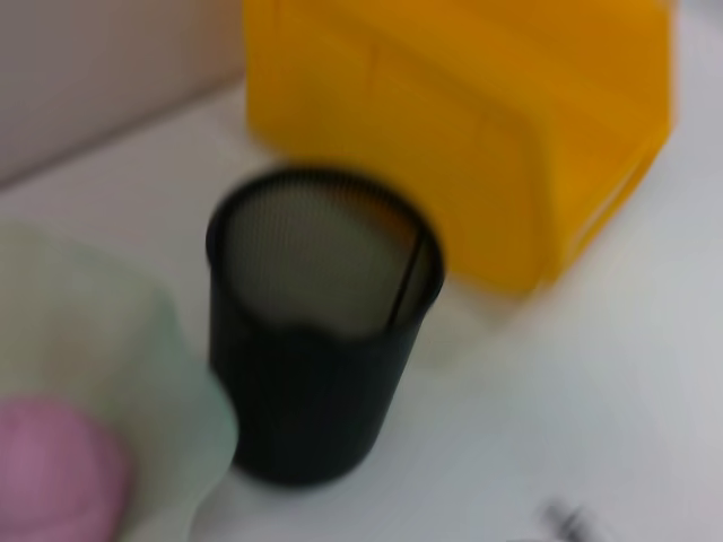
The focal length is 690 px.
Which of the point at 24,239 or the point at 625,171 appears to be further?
the point at 625,171

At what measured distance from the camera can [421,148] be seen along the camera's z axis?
34.1cm

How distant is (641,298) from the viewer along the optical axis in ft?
1.278

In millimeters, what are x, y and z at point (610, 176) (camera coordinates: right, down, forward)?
(140, -53, 379)

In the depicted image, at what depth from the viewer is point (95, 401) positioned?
27.8 cm

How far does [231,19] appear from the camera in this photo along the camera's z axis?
1.377 feet

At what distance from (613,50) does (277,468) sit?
28.8cm

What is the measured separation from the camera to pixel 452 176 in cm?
34.0

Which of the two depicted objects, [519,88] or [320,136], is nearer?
[519,88]

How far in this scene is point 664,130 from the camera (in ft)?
1.284

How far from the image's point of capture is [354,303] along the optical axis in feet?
1.007

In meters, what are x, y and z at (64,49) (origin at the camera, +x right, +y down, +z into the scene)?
(-0.146, -0.114, 0.350)

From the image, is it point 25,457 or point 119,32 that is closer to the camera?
point 25,457

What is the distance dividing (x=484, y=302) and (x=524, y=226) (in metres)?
0.057

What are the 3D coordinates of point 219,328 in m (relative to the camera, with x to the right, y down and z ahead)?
(-0.047, 0.019, 0.242)

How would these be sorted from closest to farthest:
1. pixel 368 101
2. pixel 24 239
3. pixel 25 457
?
pixel 25 457 < pixel 24 239 < pixel 368 101

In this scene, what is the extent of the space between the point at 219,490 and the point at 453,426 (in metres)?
0.109

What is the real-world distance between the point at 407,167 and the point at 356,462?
151 mm

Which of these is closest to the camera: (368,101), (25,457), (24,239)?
(25,457)

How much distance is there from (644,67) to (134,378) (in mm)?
310

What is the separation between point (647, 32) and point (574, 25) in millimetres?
40

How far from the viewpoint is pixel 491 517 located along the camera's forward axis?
0.965ft

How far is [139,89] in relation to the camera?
1.316 feet
